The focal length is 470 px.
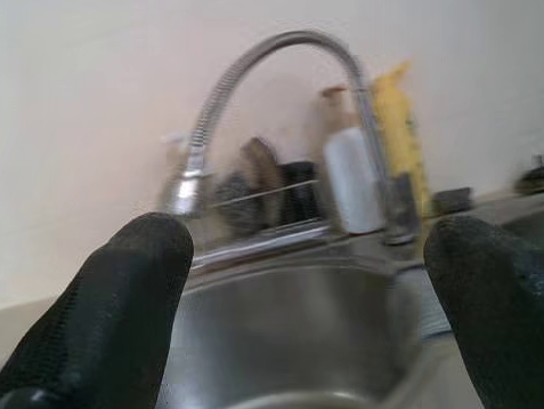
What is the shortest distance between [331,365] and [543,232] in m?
0.281

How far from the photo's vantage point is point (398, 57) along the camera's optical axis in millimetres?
599

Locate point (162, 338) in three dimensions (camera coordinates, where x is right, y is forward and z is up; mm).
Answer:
(-20, 88, -25)

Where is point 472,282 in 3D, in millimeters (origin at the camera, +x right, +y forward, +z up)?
(36, 84, -14)

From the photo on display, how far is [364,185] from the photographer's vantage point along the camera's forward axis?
57.0 centimetres

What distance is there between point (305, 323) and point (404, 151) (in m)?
0.244

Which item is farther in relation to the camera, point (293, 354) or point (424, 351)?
point (293, 354)

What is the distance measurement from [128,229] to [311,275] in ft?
1.533

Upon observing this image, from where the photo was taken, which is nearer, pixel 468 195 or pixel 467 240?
pixel 467 240

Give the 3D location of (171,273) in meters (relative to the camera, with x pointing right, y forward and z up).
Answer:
(-0.020, 0.093, -0.013)

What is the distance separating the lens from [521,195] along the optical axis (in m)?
0.566

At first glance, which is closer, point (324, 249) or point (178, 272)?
point (178, 272)

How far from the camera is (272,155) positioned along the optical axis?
0.568 m

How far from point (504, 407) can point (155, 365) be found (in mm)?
60

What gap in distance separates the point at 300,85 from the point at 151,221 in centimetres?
55.8

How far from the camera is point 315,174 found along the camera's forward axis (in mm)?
608

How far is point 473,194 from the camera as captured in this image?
61.9 cm

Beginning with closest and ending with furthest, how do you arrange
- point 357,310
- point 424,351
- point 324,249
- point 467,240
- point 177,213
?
point 467,240 → point 424,351 → point 177,213 → point 357,310 → point 324,249

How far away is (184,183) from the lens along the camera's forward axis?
0.401m

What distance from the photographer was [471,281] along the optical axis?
84 millimetres

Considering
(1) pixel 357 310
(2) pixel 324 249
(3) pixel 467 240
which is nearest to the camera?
(3) pixel 467 240

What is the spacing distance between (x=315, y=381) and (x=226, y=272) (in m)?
0.167

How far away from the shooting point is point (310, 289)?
1.789ft
